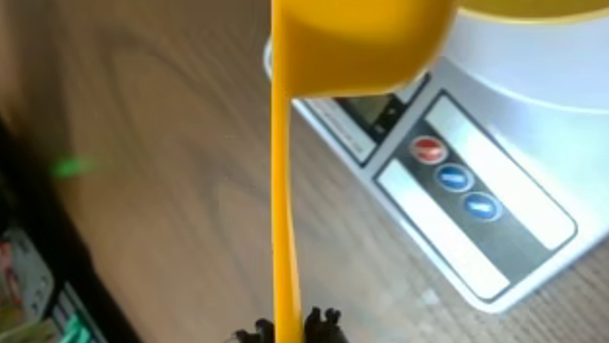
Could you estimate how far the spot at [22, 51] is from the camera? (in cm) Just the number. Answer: 46.6
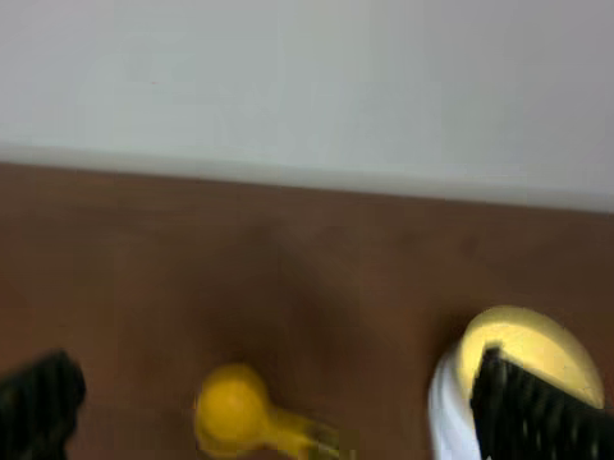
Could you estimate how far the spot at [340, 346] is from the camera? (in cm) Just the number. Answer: 46.0
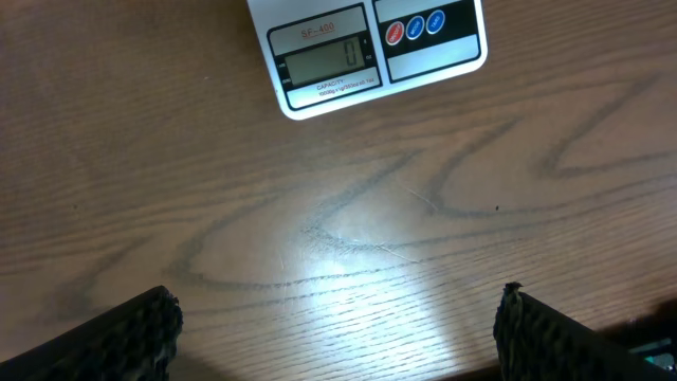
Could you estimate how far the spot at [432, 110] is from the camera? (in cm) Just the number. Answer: 26.0
